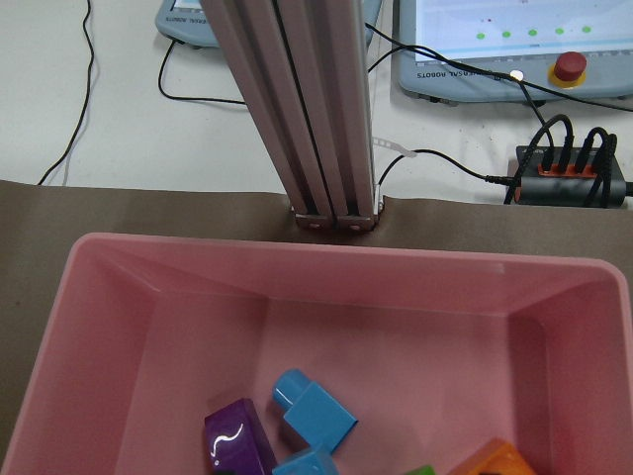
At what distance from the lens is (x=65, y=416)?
287 millimetres

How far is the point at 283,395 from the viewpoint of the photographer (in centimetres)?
31.1

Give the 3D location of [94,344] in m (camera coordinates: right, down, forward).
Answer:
(-0.152, 0.074, 0.311)

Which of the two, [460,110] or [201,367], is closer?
[201,367]

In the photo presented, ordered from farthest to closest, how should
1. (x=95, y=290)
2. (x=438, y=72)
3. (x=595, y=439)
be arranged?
(x=438, y=72) > (x=95, y=290) > (x=595, y=439)

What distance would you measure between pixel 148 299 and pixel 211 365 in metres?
0.075

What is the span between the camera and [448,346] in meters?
0.330

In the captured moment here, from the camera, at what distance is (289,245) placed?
270 mm

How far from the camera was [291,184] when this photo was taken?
0.317 metres

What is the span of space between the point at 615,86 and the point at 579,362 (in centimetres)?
34.1

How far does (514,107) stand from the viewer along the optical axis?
1.706 ft

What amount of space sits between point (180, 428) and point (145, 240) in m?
0.149

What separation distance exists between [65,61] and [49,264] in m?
0.399

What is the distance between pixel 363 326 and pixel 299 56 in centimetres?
20.9

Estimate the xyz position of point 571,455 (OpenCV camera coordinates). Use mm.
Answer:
(152, 132, 273)

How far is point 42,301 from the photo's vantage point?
40.0 cm

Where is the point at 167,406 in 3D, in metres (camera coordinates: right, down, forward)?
(-0.113, 0.129, 0.345)

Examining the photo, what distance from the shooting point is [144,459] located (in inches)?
13.13

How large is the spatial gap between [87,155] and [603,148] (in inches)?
22.75

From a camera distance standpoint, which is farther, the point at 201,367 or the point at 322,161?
the point at 201,367

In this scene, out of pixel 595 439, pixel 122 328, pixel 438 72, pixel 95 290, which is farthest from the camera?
pixel 438 72

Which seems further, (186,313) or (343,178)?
(186,313)

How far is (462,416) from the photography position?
31.2 centimetres
